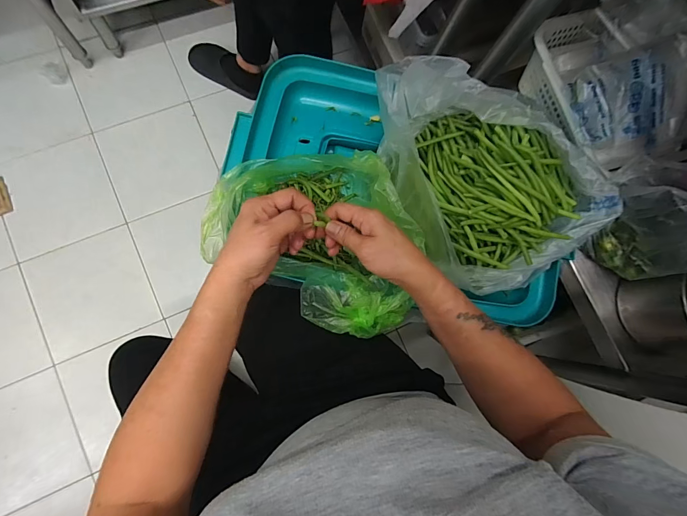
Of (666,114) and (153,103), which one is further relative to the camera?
(153,103)

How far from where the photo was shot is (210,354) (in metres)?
0.32

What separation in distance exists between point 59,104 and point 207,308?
114.3 cm

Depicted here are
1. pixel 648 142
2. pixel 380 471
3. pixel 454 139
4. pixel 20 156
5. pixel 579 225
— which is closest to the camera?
pixel 380 471

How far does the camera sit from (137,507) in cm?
26.0

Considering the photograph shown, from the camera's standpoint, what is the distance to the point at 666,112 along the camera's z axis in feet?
1.73

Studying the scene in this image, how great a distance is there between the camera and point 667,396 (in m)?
0.54

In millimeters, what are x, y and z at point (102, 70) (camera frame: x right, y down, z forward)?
(-758, -592, 1056)

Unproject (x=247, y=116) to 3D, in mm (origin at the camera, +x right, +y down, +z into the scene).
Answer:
(-134, -197, 478)

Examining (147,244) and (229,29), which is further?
(229,29)

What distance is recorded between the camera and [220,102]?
1.09 metres

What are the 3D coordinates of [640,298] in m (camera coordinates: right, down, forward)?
(0.452, 0.062, 0.556)

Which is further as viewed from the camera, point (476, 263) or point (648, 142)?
point (648, 142)

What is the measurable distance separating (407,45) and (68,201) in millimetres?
1022

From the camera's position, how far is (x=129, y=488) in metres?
0.27

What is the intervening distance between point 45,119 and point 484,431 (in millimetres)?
1363

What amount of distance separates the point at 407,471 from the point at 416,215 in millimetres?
314

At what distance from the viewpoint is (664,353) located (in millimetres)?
560

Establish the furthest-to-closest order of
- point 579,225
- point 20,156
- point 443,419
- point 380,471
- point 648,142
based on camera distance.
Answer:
1. point 20,156
2. point 648,142
3. point 579,225
4. point 443,419
5. point 380,471

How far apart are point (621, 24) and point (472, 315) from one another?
53.2 cm

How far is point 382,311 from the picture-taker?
441 millimetres

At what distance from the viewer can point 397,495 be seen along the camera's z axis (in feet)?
0.69
